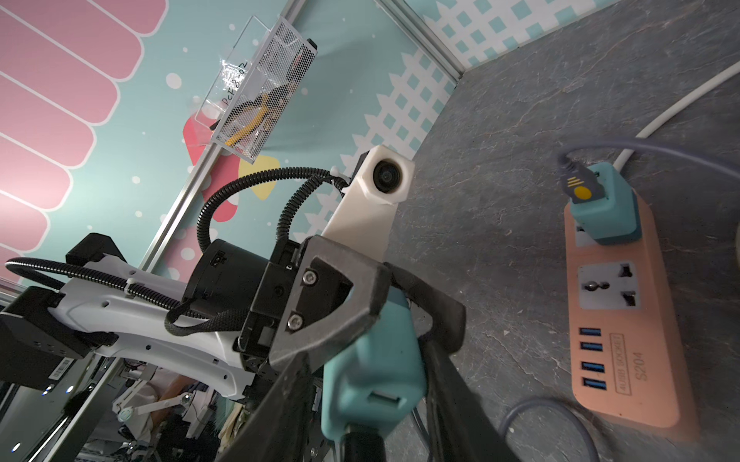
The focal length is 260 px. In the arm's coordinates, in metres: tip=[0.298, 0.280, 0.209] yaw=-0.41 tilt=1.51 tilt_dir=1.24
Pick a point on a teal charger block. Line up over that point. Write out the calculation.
Teal charger block: pixel (374, 376)
Spot straight below the gripper: (365, 371)
Offset right in the picture ≈ 0.011 m
Offset up in the picture ≈ -0.007 m
Picture right, in the arm's axes = (cos(yaw), sin(yaw)) = (cos(-0.41), sin(-0.41)) = (0.917, -0.399)
Picture up, in the arm's axes = (-sin(yaw), cos(yaw)) = (0.399, 0.917)
Move = offset right × picture right + offset up × picture up = 0.011 × (0.917, -0.399) + (-0.007) × (0.399, 0.917) = (0.007, -0.011) m
Target = tip + move = (0.298, 0.280) + (0.007, -0.011) = (0.305, 0.269) m
Length of the move = √(0.007² + (-0.011)²) = 0.013 m
Lined up already (within 0.02 m)? 0.013 < 0.02, so yes
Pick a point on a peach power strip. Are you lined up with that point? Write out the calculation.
Peach power strip: pixel (630, 374)
Spot straight below the gripper: (365, 371)
Offset right in the picture ≈ 0.050 m
Offset up in the picture ≈ 0.036 m
Picture right, in the arm's axes = (cos(yaw), sin(yaw)) = (cos(-0.41), sin(-0.41)) = (0.917, -0.399)
Picture up, in the arm's axes = (-sin(yaw), cos(yaw)) = (0.399, 0.917)
Move = offset right × picture right + offset up × picture up = 0.050 × (0.917, -0.399) + 0.036 × (0.399, 0.917) = (0.060, 0.013) m
Target = tip + move = (0.298, 0.280) + (0.060, 0.013) = (0.358, 0.293) m
Length of the move = √(0.060² + 0.013²) = 0.061 m
Lined up (within 0.02 m)? 0.061 ≥ 0.02, so no
